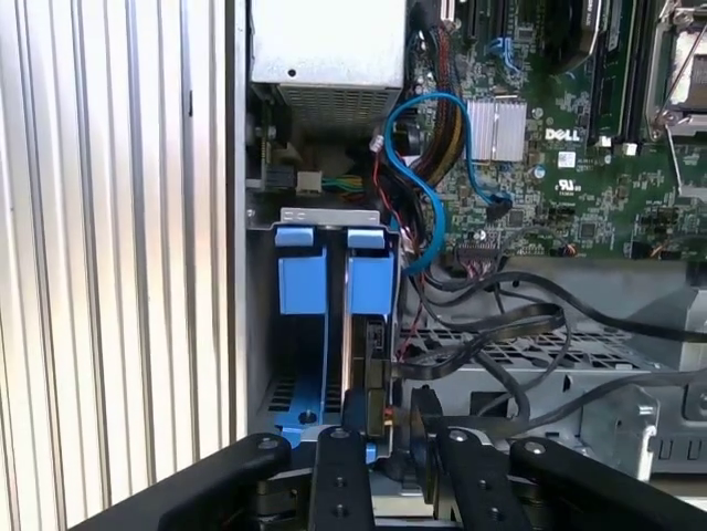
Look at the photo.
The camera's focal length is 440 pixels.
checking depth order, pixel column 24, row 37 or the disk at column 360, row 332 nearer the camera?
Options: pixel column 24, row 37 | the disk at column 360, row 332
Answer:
the disk at column 360, row 332
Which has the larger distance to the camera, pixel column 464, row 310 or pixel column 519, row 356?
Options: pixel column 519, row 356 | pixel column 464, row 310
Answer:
pixel column 464, row 310
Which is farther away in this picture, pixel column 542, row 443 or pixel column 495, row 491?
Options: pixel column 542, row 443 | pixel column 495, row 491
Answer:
pixel column 542, row 443
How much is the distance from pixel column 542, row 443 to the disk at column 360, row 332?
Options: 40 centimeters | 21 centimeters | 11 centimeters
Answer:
11 centimeters
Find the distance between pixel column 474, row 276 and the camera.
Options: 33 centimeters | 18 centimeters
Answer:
33 centimeters
